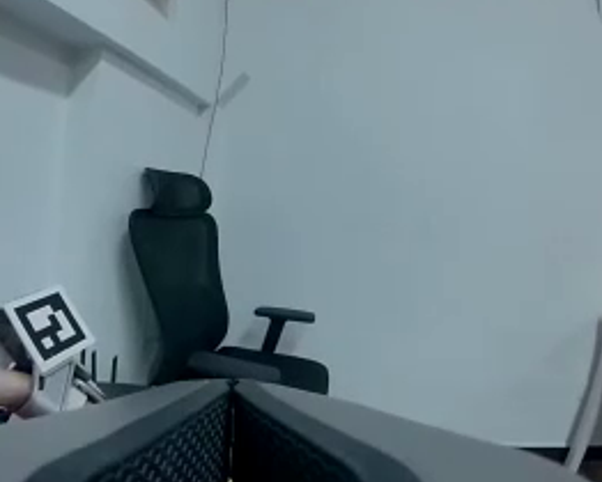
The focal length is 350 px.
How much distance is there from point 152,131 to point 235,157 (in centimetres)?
44.9

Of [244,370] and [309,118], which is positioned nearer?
[244,370]

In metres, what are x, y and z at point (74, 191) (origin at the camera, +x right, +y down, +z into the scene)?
(-0.628, -0.133, 0.827)

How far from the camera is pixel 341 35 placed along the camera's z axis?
135.9cm

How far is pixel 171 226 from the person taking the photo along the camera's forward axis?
3.672 ft

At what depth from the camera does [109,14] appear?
0.72 metres

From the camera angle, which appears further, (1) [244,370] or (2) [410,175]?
(2) [410,175]

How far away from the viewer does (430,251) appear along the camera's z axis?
4.470 ft

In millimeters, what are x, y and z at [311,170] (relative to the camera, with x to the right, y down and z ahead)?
(47, -290, 1422)

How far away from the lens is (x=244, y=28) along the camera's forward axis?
1.42 meters

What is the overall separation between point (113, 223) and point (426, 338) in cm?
124.5

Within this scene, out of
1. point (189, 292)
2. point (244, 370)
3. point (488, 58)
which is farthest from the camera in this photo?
point (488, 58)

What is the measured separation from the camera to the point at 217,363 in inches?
33.00

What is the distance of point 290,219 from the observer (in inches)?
57.09

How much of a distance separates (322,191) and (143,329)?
893 mm

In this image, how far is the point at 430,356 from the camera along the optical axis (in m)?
1.39

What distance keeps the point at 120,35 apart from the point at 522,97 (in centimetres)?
148.1
